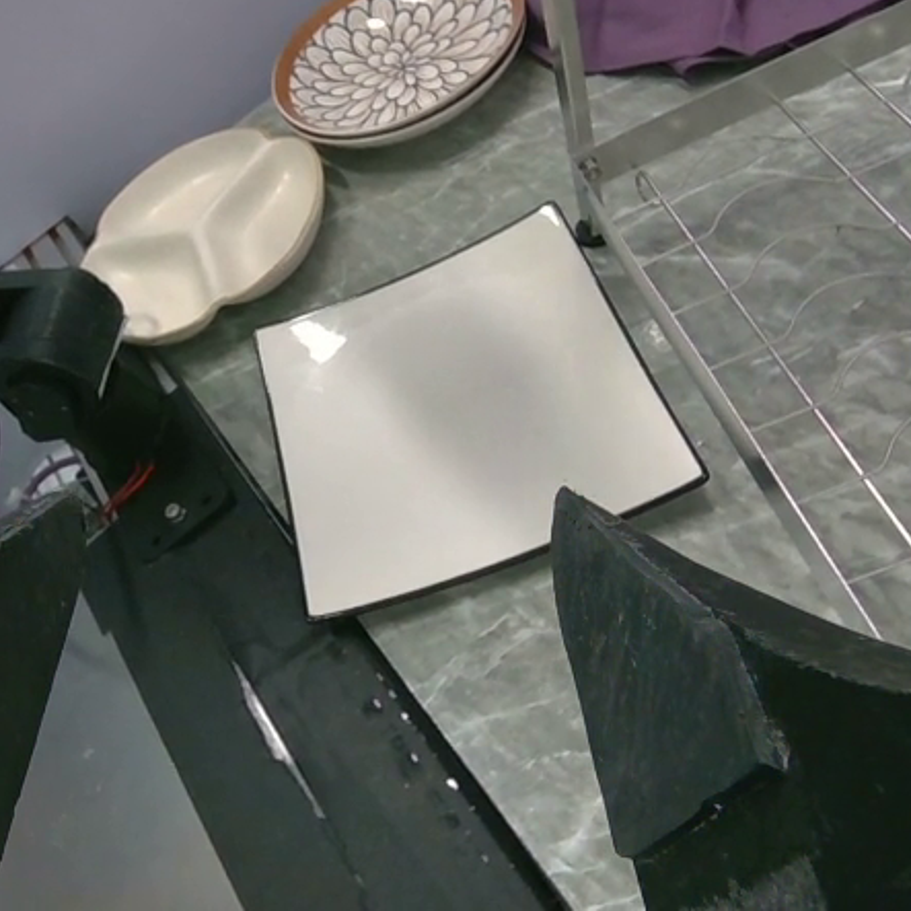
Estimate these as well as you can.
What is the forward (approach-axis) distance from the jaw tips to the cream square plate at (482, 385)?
23.2 cm more.
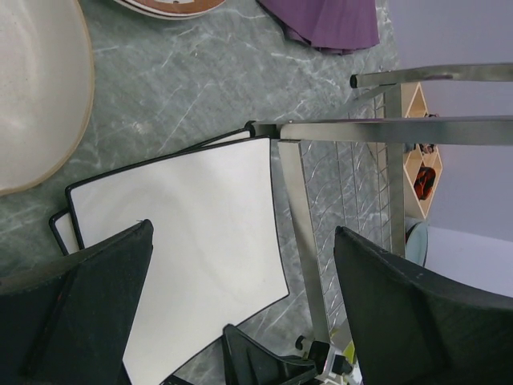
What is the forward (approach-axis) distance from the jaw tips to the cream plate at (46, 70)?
11.8 cm more.
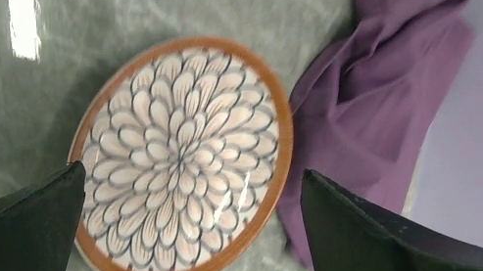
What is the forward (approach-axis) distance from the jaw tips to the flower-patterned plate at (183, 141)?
12.0 cm more.
